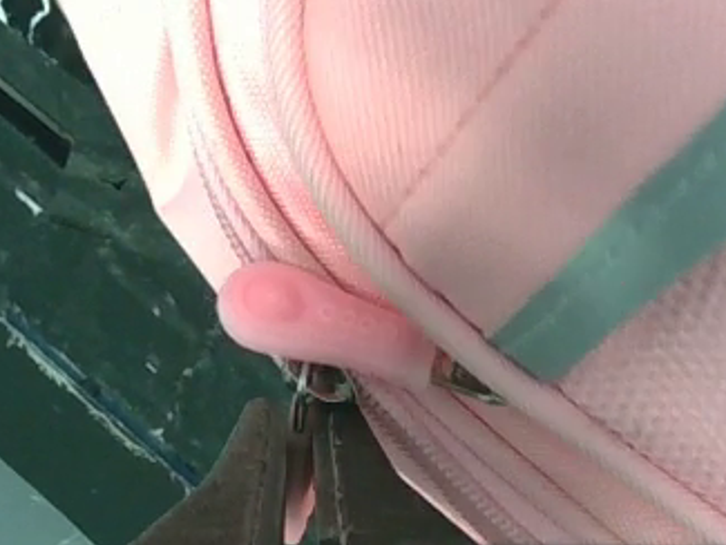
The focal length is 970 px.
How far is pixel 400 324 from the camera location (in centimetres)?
12.7

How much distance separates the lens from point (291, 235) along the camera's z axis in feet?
0.427

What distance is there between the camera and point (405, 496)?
10.0cm

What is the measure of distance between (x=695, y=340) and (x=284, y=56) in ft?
0.198

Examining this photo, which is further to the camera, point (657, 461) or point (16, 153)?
point (16, 153)

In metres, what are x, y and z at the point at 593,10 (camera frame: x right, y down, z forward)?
(0.025, -0.028, 0.105)

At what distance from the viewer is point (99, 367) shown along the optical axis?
12.05 inches

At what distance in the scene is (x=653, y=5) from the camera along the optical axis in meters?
0.102

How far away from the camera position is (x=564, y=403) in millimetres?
124

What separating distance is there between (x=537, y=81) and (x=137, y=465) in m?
0.237

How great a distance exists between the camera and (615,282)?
0.114m

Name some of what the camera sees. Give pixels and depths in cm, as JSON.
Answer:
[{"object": "bag", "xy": [711, 81], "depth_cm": 10.1}]

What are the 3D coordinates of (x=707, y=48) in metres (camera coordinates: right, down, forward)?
(0.035, -0.023, 0.100)

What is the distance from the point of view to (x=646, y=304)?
0.375 ft

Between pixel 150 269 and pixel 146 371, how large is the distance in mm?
35

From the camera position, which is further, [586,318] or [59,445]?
[59,445]

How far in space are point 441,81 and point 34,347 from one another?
0.235 metres
